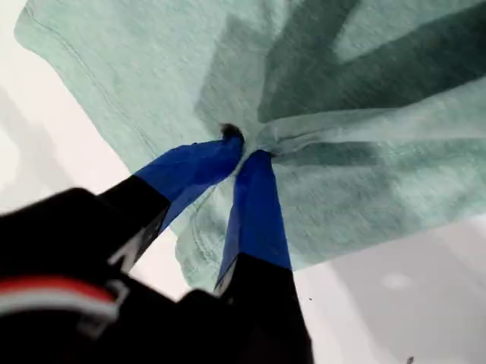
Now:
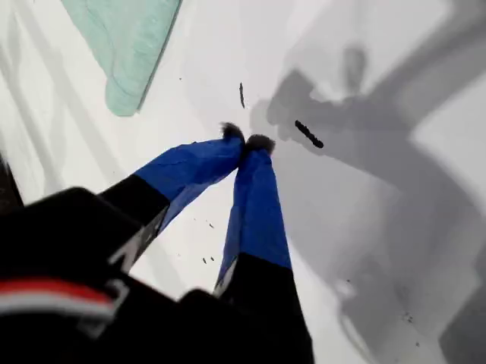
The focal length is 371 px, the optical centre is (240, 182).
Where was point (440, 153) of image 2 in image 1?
out of view
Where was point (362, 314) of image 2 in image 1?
out of view
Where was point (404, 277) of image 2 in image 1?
out of view
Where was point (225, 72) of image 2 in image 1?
[372, 297]
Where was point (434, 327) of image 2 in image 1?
out of view
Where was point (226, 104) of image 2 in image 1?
[362, 314]
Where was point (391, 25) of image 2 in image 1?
out of view
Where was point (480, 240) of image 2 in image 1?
out of view
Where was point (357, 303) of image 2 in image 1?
out of view
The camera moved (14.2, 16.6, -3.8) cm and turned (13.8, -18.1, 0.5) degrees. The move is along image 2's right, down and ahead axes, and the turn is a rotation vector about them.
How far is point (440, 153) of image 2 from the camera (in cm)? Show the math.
Match in image 1: out of view, so can't triangulate
Estimated depth ≈ 13.0 cm
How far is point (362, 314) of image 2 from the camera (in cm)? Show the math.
Match in image 1: out of view, so can't triangulate
Estimated depth ≈ 17.2 cm
